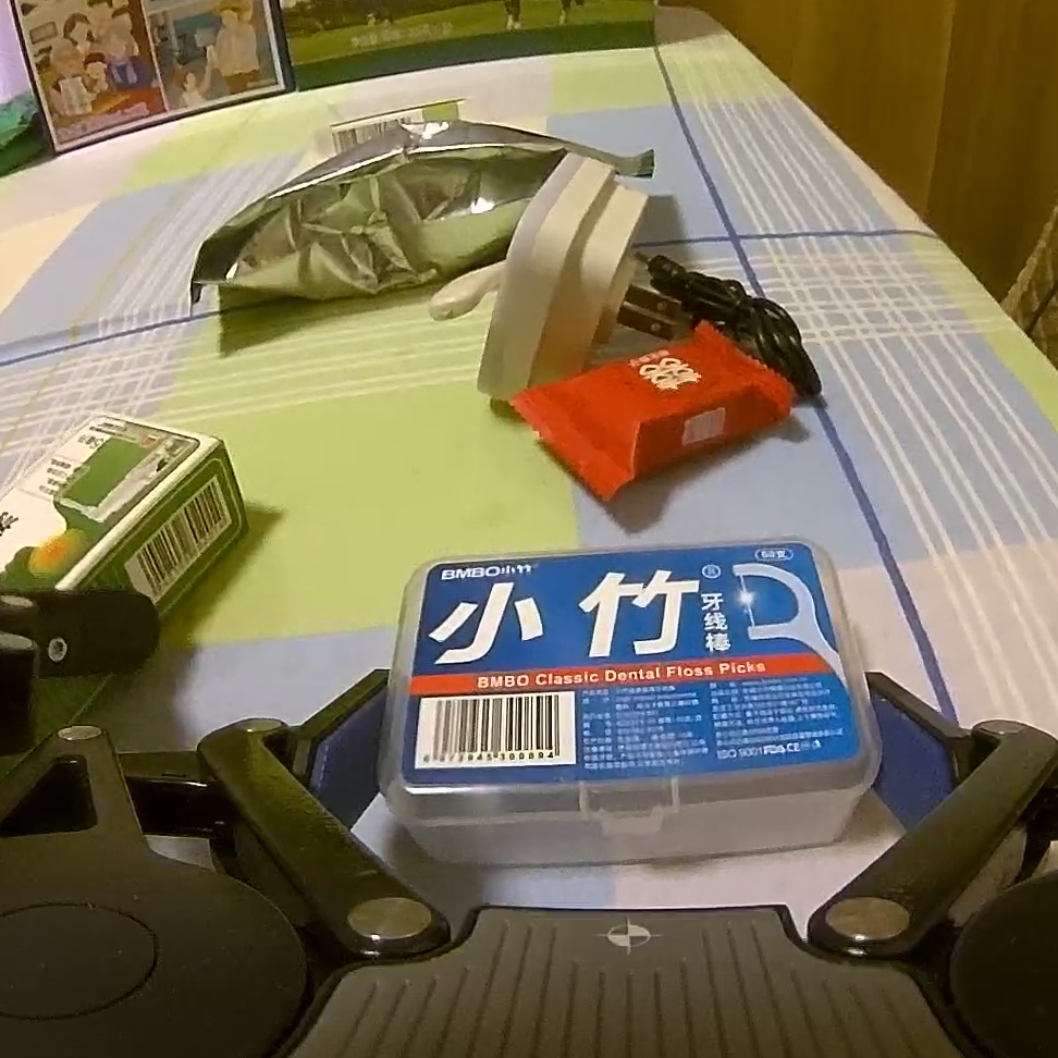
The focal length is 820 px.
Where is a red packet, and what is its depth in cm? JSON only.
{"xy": [619, 420], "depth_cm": 20.6}
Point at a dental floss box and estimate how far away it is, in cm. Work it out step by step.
Pixel: (662, 700)
Edges: (386, 718), (868, 691)
Apparent span = √((868 - 386)² + (718 - 691)²) = 483 px
Real span ≈ 7.5 cm
Depth = focal length · real span / apparent span = 820 · 7.5 / 483 = 12.7 cm
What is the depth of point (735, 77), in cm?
48.3
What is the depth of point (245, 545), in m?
0.21
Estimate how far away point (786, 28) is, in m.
0.68
